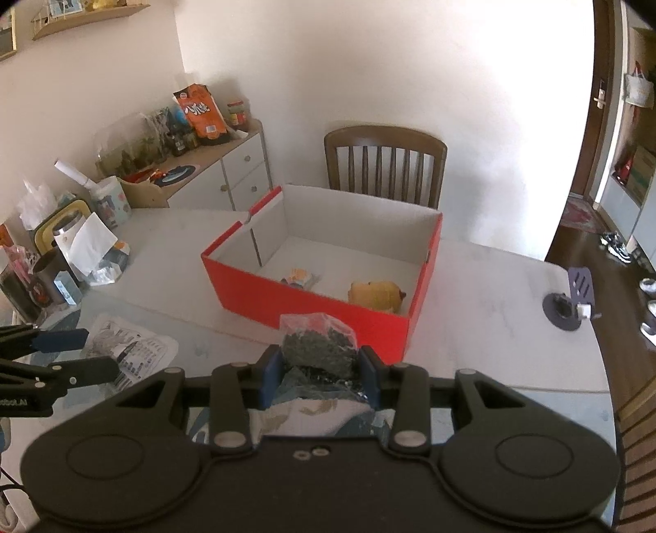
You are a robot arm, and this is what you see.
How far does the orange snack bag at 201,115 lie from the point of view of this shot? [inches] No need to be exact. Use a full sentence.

By my estimate, the orange snack bag at 201,115 is 37 inches from the camera.

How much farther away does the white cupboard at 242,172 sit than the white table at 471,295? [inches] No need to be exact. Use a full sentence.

Relative to the camera, the white cupboard at 242,172 is deeper than the white table at 471,295 by 26 inches.

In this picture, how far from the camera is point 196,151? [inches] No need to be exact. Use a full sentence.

From where the picture was taken, point 196,151 is about 40 inches away.

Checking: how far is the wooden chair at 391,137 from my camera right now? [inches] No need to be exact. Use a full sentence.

The camera sees the wooden chair at 391,137 at a depth of 39 inches.

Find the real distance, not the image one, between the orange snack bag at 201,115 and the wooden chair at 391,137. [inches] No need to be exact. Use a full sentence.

The distance from the orange snack bag at 201,115 to the wooden chair at 391,137 is 28 inches.

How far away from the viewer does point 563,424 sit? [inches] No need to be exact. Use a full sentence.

In this image, the depth of point 563,424 is roughly 2 inches.

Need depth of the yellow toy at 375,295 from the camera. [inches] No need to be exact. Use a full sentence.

The camera sees the yellow toy at 375,295 at a depth of 15 inches.

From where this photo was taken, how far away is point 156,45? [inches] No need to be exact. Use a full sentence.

The distance from the camera to point 156,45 is 32 inches.

